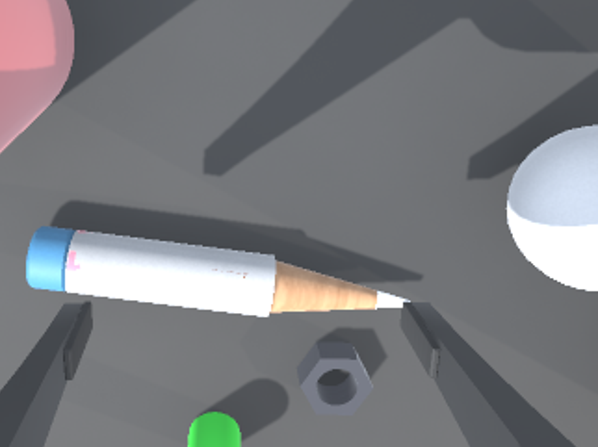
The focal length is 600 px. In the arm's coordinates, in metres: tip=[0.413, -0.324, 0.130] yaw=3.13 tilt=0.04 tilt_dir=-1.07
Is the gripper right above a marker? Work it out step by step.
Marker: pixel (186, 275)
Spot straight below the gripper: (243, 256)
Offset right in the picture ≈ -0.016 m
Offset up in the picture ≈ -0.003 m
Picture right, in the arm's axes = (cos(yaw), sin(yaw)) = (cos(3.13), sin(3.13)) = (-1.000, 0.012)
Picture up, in the arm's axes = (-sin(yaw), cos(yaw)) = (-0.012, -1.000)
Move = offset right · picture right + offset up · picture up = -0.016 · (-1.000, 0.012) + (-0.003) · (-0.012, -1.000) = (0.016, 0.003) m
New position = tip + move = (0.413, -0.324) + (0.016, 0.003) = (0.429, -0.321) m
Length of the move = √(0.016² + 0.003²) = 0.016 m
Lined up (within 0.02 m)? 0.016 < 0.02, so yes
